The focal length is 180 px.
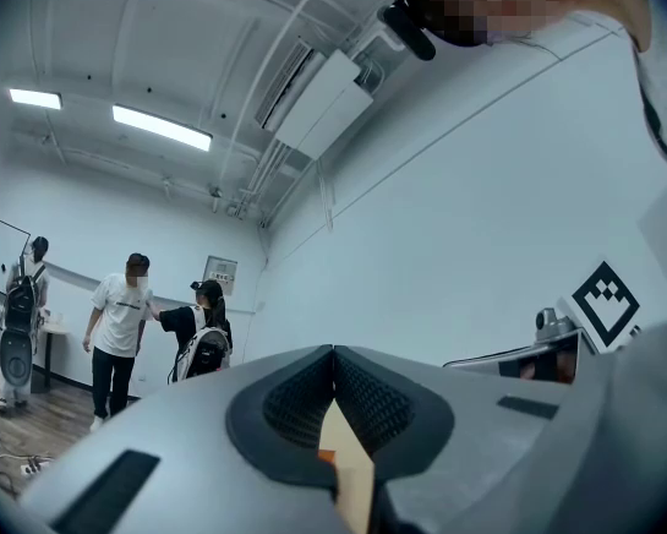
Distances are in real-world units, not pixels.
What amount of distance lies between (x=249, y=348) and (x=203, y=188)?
2.46 m

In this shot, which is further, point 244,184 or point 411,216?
point 244,184

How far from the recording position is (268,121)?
142.4cm

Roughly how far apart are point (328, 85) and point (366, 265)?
1.49 m

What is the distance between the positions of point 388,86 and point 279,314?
2.72 metres

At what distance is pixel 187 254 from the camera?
7.573 ft

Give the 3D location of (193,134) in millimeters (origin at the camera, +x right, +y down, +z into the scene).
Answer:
(-1387, -1295, 1306)

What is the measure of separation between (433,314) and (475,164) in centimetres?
78.2

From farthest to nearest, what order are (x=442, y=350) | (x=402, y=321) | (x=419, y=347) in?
(x=402, y=321)
(x=419, y=347)
(x=442, y=350)

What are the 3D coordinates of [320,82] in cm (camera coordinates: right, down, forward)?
(-10.8, -147.8, 108.9)

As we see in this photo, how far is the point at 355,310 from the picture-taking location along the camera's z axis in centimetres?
119.3

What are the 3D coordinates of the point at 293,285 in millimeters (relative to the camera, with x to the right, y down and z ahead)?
(-441, 210, 1995)

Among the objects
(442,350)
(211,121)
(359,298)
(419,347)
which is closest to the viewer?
(442,350)

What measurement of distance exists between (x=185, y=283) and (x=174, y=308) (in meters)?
0.38

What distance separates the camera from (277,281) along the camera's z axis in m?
2.40

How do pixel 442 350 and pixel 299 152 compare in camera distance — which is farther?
pixel 299 152

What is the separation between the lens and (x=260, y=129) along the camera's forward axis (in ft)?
6.13

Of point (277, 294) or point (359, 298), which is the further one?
point (277, 294)

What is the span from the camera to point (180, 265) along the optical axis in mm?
2216

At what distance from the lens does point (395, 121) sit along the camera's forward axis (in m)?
1.28

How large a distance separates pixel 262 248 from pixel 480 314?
10.187 feet

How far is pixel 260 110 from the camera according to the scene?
134.4 centimetres

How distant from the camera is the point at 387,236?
1.12 metres
